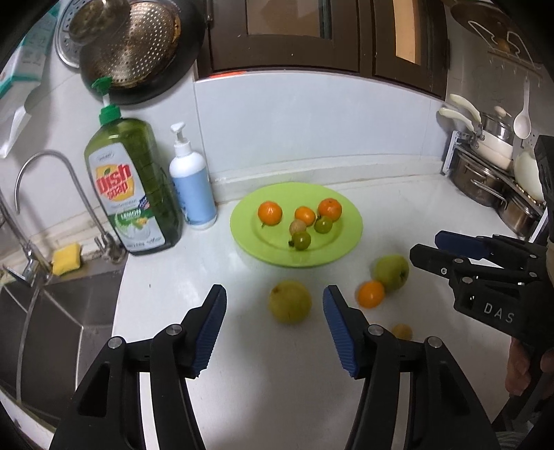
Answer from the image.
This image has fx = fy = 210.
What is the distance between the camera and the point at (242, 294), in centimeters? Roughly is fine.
It's about 27 cm away.
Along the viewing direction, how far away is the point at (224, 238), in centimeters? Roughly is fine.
I'd say 35 cm.
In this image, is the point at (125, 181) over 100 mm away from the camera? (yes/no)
Yes.
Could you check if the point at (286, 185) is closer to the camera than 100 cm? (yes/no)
Yes.
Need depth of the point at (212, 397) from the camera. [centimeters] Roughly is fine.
I'd estimate 17 cm.
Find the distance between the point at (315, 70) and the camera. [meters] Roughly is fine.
Estimated at 0.35 m.
